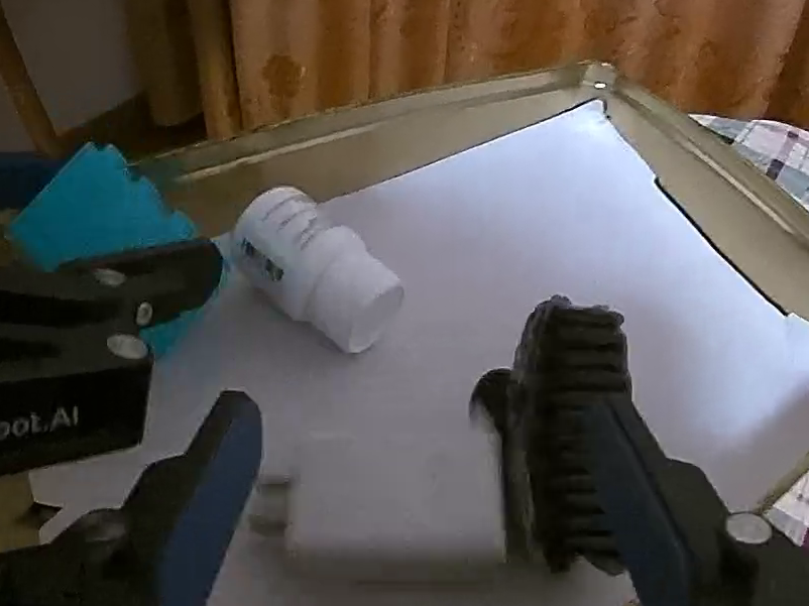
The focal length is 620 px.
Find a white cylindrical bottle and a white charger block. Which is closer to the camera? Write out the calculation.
White cylindrical bottle: pixel (315, 267), depth ≈ 18.9 cm
White charger block: pixel (371, 508), depth ≈ 14.3 cm
Compare the depths: 14.3 < 18.9
Closer to the camera: white charger block
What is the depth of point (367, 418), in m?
0.187
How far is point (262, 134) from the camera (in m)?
0.222
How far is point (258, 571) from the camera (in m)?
0.146
